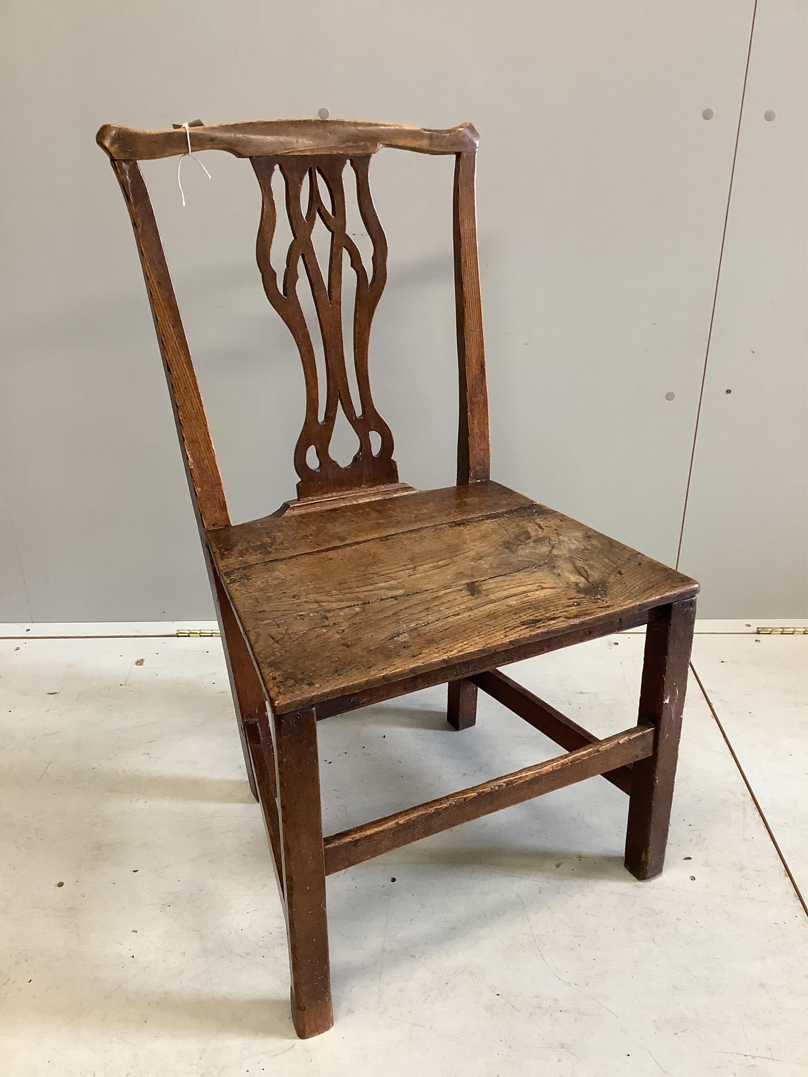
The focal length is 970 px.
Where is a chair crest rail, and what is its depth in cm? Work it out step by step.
Pixel: (287, 139)
Endpoints: (96, 139), (477, 136)
Size in the image = sqrt((477 - 96)**2 + (139 - 136)**2) = 381 px
Real size ~ 47.0 cm
Depth = focal length * real size / size in the image = 970 * 47.0 / 381 = 119.7 cm
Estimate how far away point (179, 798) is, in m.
1.422
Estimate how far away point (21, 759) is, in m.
1.497
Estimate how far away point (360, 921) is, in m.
1.226
